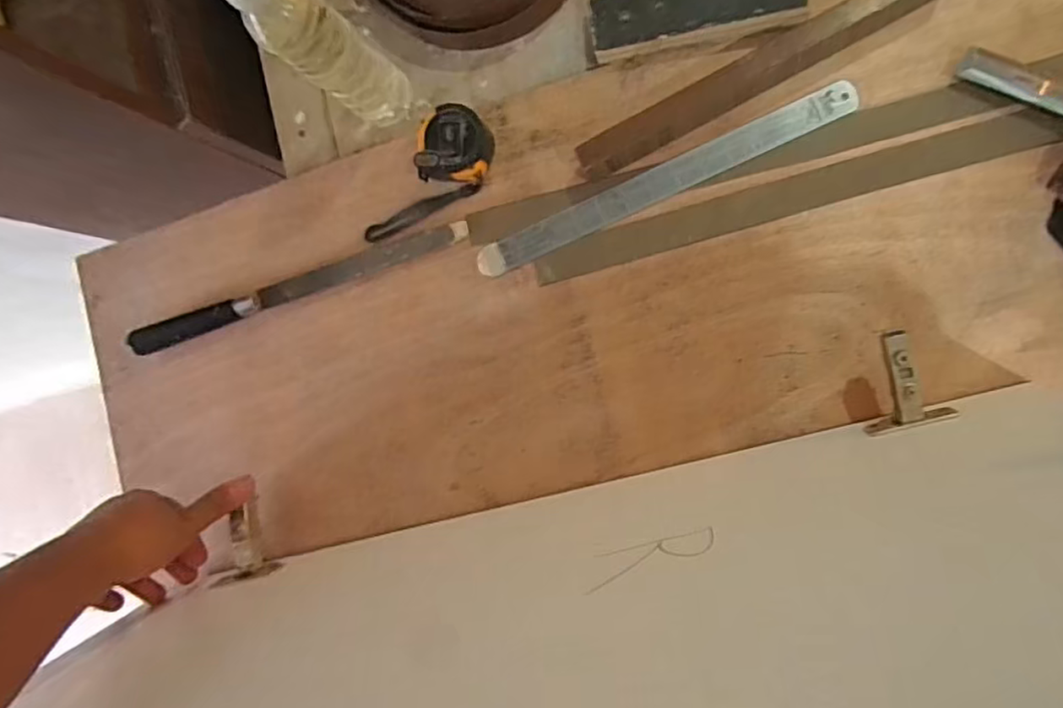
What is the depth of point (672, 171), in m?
0.506
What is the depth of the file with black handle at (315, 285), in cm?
55.1
